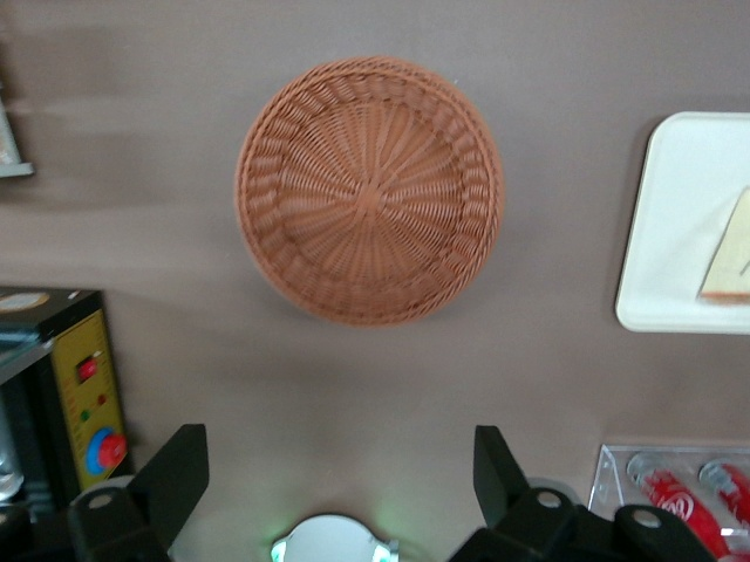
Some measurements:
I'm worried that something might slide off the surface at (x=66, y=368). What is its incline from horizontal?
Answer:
89 degrees
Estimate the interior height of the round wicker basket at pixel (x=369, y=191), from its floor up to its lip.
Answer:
4.9 cm
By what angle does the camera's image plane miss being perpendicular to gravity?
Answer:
18 degrees
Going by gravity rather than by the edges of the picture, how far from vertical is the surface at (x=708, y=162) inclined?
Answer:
90 degrees
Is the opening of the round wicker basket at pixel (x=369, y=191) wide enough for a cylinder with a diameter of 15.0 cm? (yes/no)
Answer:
yes
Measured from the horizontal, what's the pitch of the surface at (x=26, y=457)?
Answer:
10 degrees
